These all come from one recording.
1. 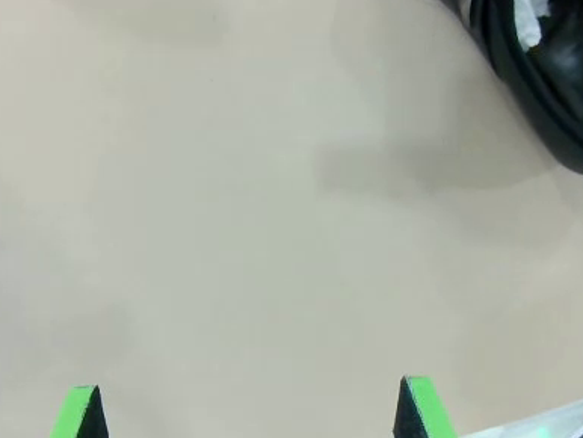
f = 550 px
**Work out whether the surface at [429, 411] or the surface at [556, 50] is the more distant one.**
The surface at [556, 50].

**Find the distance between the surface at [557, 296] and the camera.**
334 mm.

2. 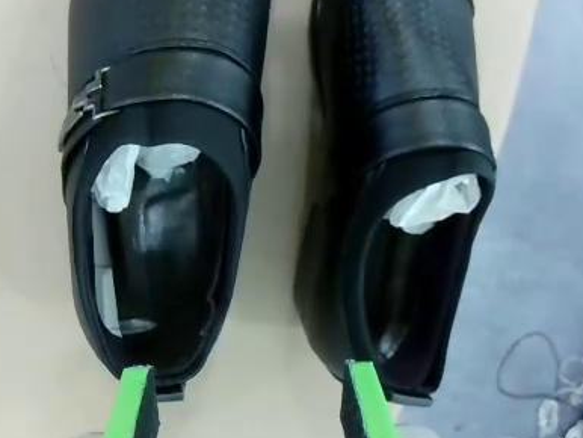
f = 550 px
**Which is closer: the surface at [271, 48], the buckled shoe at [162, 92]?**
The buckled shoe at [162, 92].

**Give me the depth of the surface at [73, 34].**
223 mm.

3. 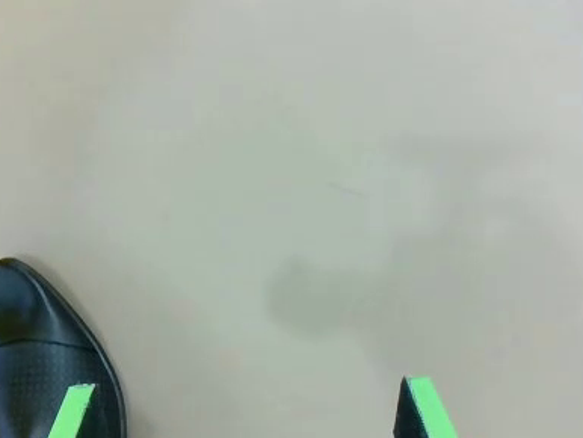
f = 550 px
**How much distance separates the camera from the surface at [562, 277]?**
345 mm.

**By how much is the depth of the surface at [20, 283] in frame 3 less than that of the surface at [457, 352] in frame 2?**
1159 mm.

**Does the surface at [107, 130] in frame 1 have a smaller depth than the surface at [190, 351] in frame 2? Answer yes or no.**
No.

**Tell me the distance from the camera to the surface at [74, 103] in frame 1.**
364 mm.

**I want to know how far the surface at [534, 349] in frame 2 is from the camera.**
1599 mm.

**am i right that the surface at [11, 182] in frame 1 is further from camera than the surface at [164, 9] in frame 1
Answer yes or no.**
Yes.

